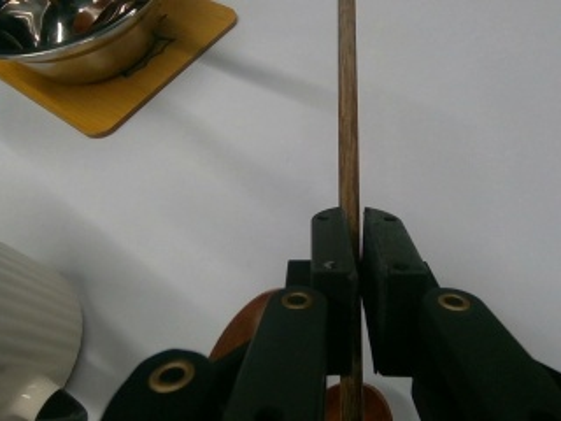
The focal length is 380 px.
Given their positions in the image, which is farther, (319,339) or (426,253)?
(426,253)

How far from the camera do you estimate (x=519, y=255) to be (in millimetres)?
170

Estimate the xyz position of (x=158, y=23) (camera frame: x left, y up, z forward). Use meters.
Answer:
(0.090, 0.139, 0.291)

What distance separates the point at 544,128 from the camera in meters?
0.201

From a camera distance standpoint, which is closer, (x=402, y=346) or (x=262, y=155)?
(x=402, y=346)

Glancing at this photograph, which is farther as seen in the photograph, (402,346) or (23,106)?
(23,106)

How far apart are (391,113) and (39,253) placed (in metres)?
0.212

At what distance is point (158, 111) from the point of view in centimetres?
25.4

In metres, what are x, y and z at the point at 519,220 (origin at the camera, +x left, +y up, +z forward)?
(-0.118, -0.005, 0.178)

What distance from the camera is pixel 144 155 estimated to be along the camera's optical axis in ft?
0.779

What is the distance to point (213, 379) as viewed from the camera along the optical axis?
58 mm

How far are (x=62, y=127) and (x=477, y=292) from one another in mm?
265

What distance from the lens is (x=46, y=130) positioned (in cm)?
26.1

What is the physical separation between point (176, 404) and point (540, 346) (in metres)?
0.160

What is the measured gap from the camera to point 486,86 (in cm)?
22.2

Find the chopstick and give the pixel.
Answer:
[347, 106]

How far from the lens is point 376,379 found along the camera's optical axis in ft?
0.509
